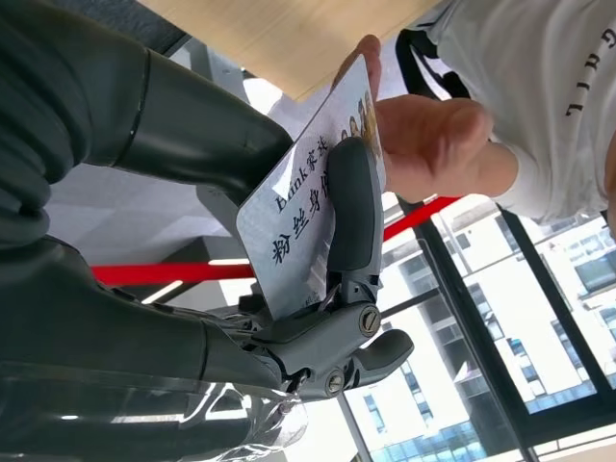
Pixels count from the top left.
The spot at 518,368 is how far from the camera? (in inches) roughly 132.8 in
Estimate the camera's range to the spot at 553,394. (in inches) roughly 125.5 in
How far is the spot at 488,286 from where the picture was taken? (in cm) roughly 364.8 cm
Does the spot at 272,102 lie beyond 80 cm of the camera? yes
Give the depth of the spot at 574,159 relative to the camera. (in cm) roughly 68.9 cm
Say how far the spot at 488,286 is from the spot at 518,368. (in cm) roughly 73.3 cm
